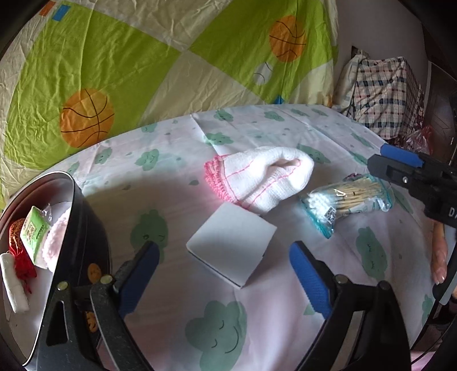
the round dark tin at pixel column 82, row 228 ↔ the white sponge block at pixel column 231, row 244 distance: 130 mm
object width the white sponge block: 55 mm
